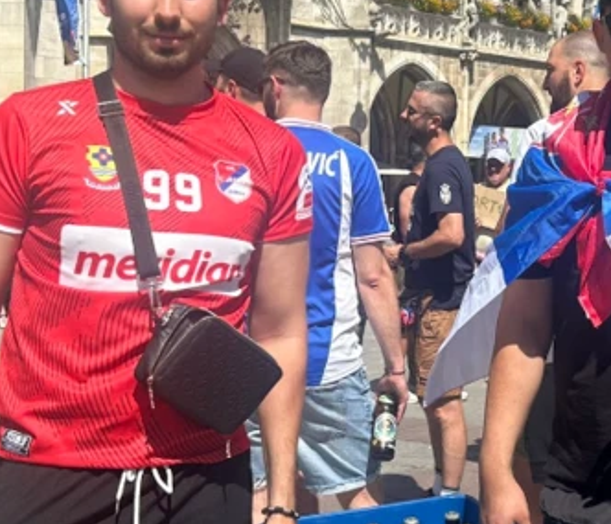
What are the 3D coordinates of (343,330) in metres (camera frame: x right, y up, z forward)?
(0.13, -0.23, 4.61)

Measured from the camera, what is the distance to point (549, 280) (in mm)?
2792

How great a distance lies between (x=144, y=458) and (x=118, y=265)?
0.35m

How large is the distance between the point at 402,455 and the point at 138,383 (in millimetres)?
6011

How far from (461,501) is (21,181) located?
1.20 meters

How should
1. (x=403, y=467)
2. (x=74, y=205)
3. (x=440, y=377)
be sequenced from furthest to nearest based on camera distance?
(x=403, y=467), (x=440, y=377), (x=74, y=205)

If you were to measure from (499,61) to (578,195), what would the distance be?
3086cm

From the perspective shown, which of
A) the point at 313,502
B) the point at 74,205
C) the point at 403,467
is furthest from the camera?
the point at 403,467

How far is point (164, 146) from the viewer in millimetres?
2521

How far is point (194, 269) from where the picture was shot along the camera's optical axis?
8.25 ft

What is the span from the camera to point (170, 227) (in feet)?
8.11

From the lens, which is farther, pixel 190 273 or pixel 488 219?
pixel 488 219

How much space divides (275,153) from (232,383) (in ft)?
1.59

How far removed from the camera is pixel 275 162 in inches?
105

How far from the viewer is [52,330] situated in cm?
246

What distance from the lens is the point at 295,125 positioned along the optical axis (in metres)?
4.66

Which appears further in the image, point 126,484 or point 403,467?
point 403,467

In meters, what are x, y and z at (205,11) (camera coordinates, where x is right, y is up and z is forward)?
(-0.19, 0.47, 2.56)

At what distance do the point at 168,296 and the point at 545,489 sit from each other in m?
0.88

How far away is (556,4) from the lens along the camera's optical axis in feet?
117

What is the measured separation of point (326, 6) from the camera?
28.6 meters

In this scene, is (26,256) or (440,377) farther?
(440,377)

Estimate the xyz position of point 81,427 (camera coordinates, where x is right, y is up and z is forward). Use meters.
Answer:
(-0.40, -0.30, 2.45)
